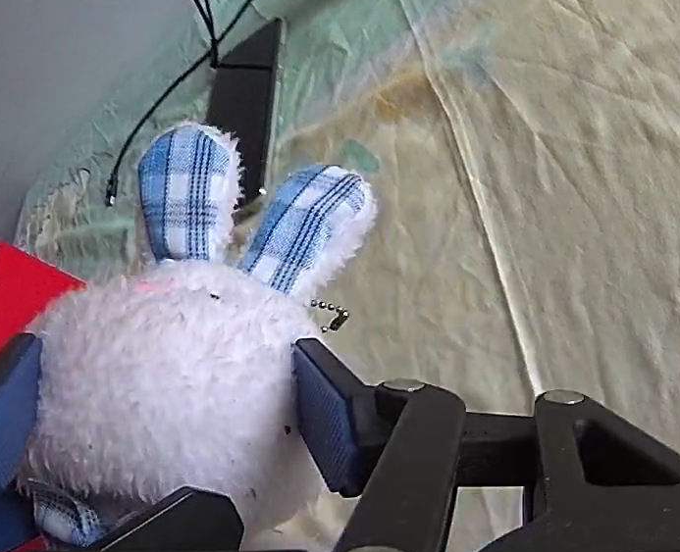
Looking through the camera, the yellow-green cloth @ [656, 146] is about 27.1 cm away.
The point at [467, 181] appears at a camera distance of 33.8 cm.
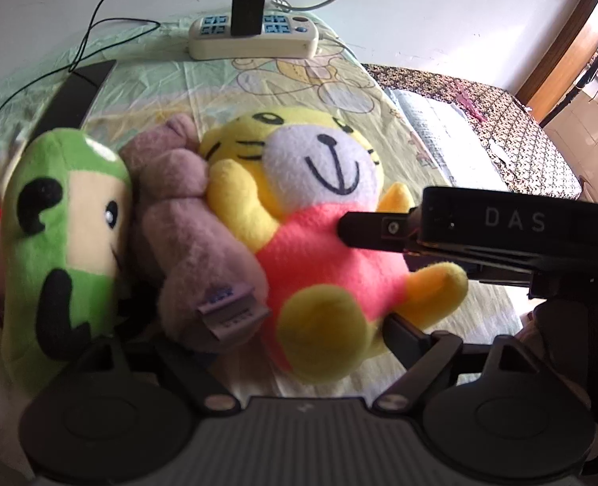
Looking through the camera, the mauve plush @ [195, 234] is about 10.9 cm away.
The point at [396, 448] appears at a camera distance of 4.4 cm.
